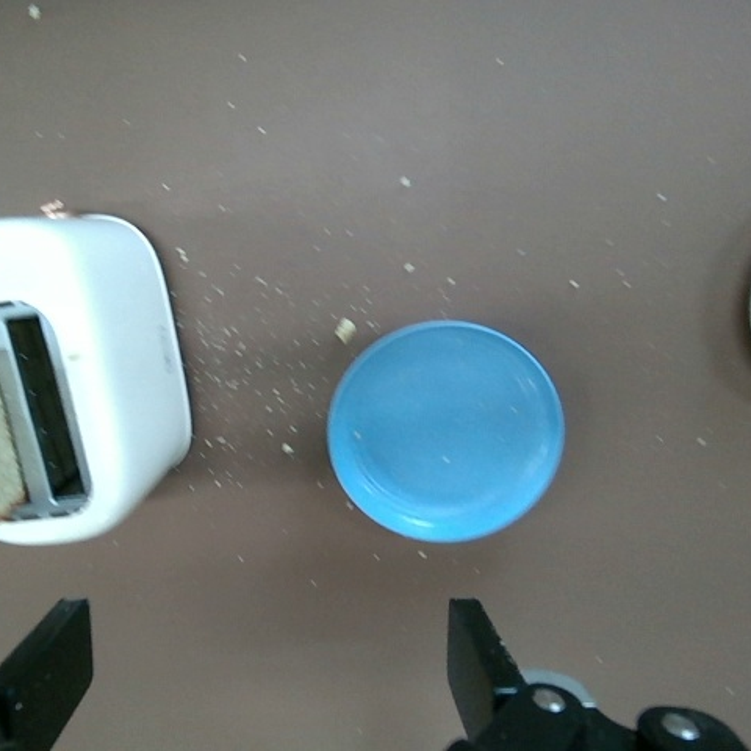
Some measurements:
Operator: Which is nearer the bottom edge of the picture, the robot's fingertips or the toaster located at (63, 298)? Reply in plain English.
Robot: The robot's fingertips are closer to the bottom edge than the toaster located at (63, 298).
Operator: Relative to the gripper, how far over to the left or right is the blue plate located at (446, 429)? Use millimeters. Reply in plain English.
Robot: 129 mm to the right to line up with the blue plate located at (446, 429).
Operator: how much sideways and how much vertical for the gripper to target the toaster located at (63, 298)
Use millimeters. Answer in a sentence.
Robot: The offset is 144 mm to the left and 96 mm up.
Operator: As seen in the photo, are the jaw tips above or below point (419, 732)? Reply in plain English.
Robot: In the photo, the jaw tips are above point (419, 732).
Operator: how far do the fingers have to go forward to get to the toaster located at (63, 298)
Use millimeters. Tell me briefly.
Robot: Approx. 222 mm.
